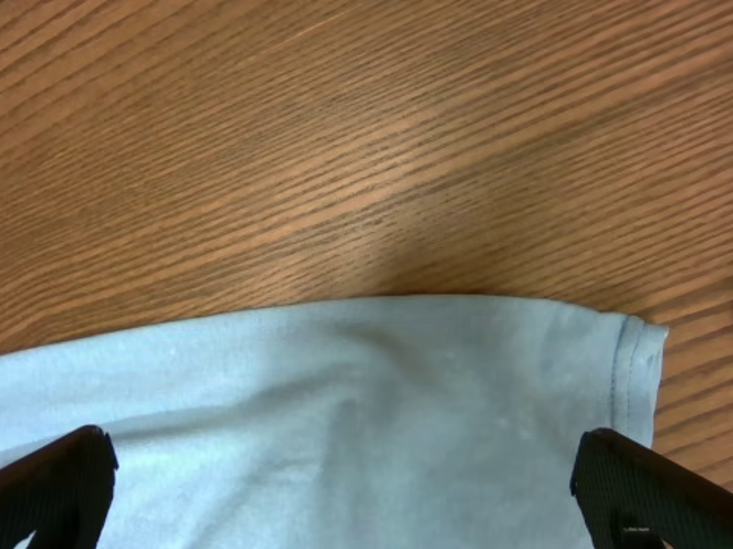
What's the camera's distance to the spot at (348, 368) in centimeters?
About 23cm.
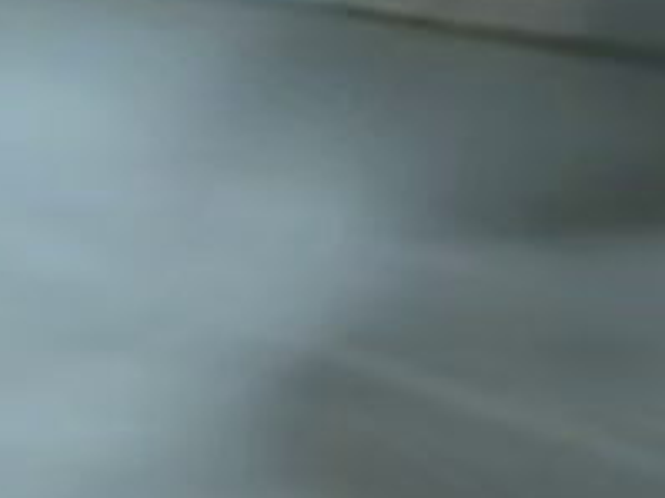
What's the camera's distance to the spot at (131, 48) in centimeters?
About 14cm.
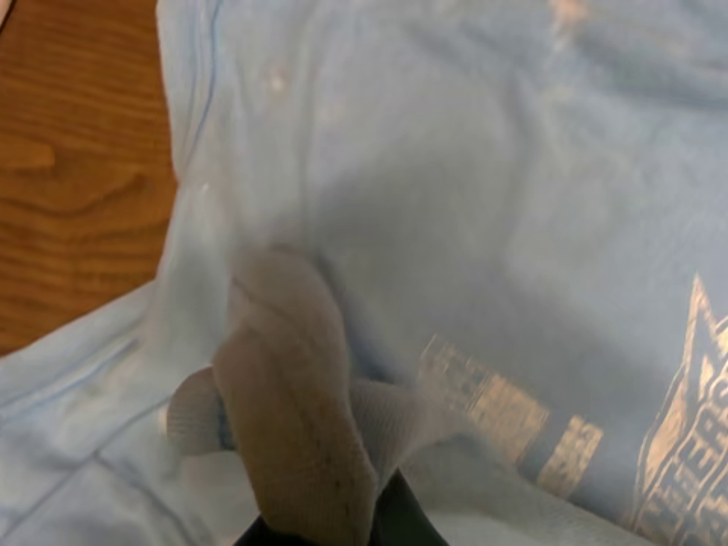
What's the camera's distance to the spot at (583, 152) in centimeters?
About 19cm.
